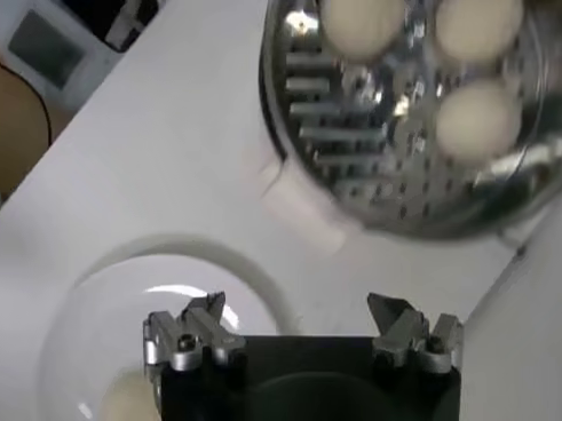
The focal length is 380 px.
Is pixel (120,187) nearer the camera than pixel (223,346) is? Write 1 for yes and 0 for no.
0
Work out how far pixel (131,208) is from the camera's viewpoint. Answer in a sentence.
From the look of it, pixel (131,208) is 19.4 inches from the camera.
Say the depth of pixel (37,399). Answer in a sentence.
Seen from the camera, pixel (37,399) lies at a depth of 18.6 inches.
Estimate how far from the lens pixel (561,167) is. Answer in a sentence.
Relative to the camera, pixel (561,167) sits at a depth of 12.9 inches.
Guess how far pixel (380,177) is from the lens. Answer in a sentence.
From where the picture was taken, pixel (380,177) is about 14.6 inches away.
